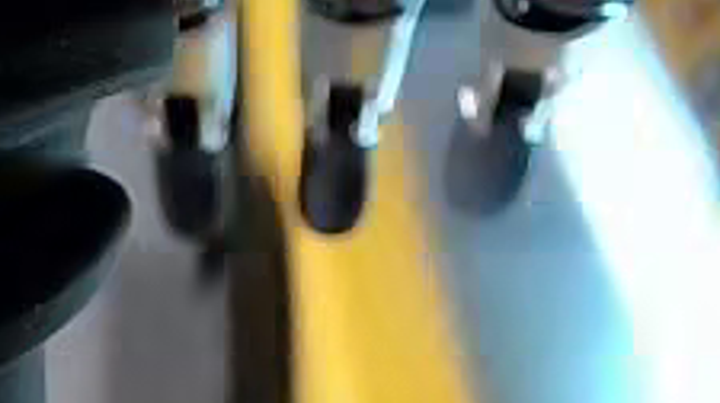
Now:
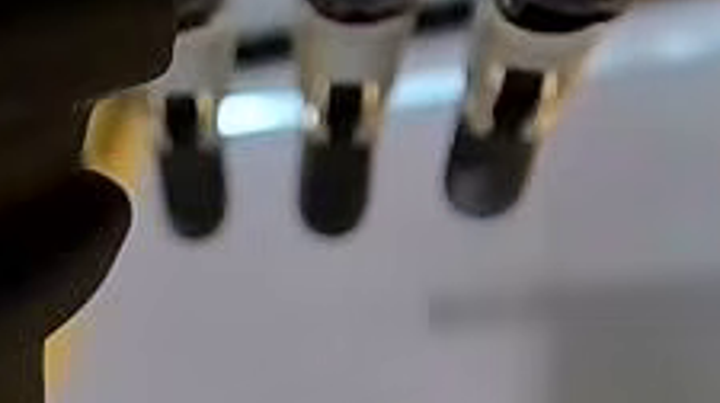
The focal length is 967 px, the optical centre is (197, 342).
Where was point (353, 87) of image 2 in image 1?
on the gripper
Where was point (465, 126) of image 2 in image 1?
on the gripper
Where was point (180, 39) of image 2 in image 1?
on the gripper
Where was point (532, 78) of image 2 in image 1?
on the gripper
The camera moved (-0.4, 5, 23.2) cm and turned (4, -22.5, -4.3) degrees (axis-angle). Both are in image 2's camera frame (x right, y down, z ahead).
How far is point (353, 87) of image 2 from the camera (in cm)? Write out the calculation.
In image 1: it moves with the camera, so can't triangulate
Estimated depth ≈ 16.8 cm
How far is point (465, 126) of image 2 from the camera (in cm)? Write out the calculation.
In image 1: it moves with the camera, so can't triangulate
Estimated depth ≈ 17.9 cm
